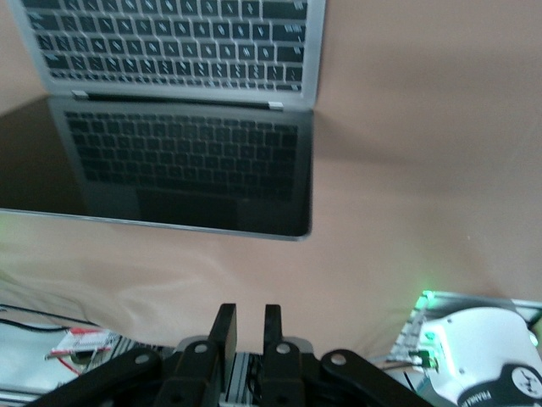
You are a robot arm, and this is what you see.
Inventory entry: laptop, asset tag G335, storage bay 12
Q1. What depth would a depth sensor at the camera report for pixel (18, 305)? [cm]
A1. Around 68.1 cm

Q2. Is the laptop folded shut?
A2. No, the laptop is open, with its keyboard and screen both in view.

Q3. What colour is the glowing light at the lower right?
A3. Green

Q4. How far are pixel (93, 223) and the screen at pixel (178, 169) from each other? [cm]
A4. Around 32.5 cm

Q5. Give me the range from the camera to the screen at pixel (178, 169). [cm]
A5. Around 25.1 cm

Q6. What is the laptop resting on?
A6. The laptop is on a plain, pale beige surface.

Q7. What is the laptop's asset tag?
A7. The laptop's asset tag is G335.

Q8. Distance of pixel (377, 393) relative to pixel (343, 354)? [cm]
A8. Around 1.8 cm

